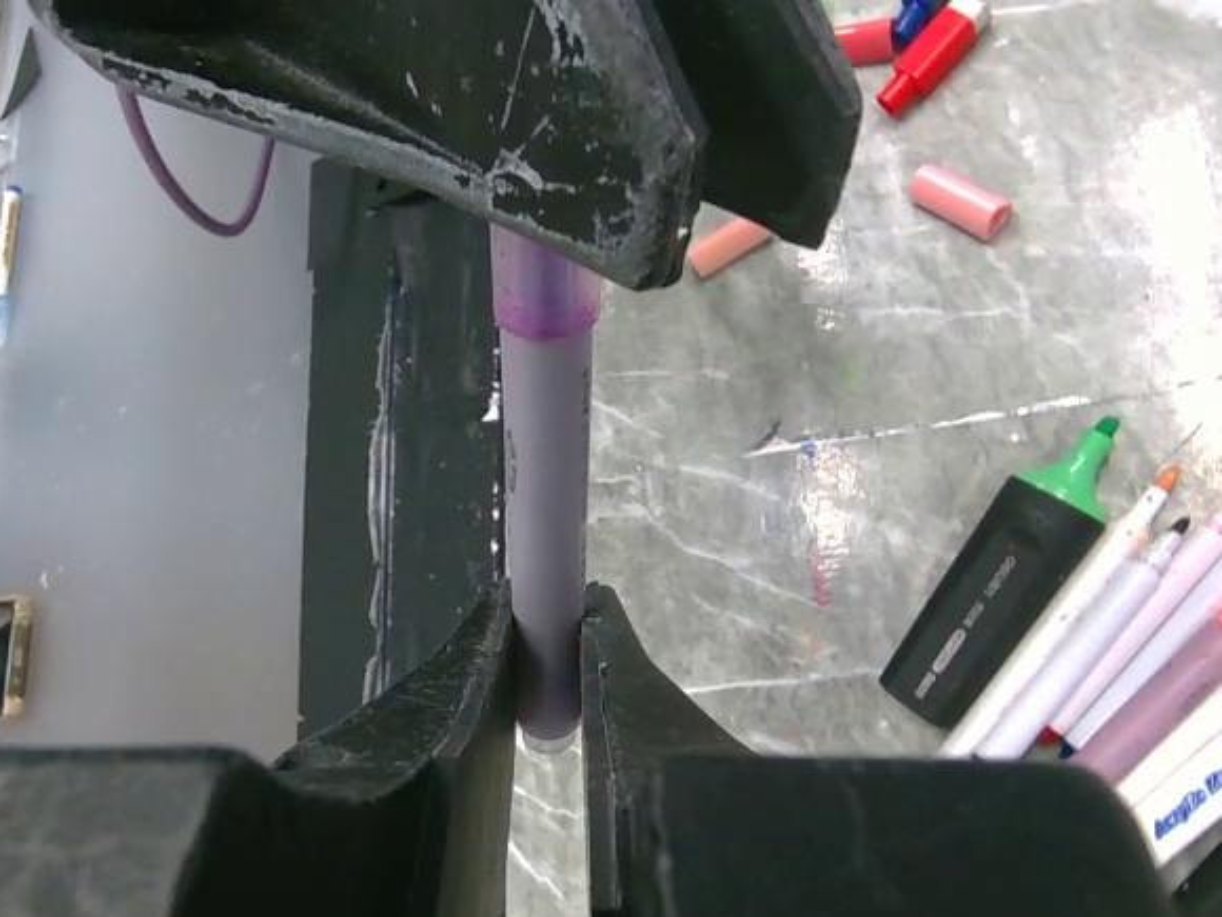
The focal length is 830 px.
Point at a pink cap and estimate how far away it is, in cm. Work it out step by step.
Location: (959, 201)
Opposite edges: (913, 180), (1003, 225)
Apparent size = sqrt((1003 - 913)^2 + (225 - 180)^2) = 101 px
Real size: about 3.2 cm
Distance from the camera = focal length * real size / apparent size = 830 * 3.2 / 101 = 26.3 cm
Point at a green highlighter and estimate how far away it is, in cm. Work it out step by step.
Location: (1008, 580)
Opposite edges: (915, 714), (1114, 416)
Apparent size = sqrt((1114 - 915)^2 + (714 - 416)^2) = 358 px
Real size: about 10.0 cm
Distance from the camera = focal length * real size / apparent size = 830 * 10.0 / 358 = 23.2 cm
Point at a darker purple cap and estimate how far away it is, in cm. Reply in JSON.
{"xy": [548, 306], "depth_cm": 9.7}
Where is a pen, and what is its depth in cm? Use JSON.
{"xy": [544, 496], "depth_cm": 11.7}
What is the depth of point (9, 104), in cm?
69.3
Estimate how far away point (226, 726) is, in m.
0.418
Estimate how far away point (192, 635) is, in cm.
44.4
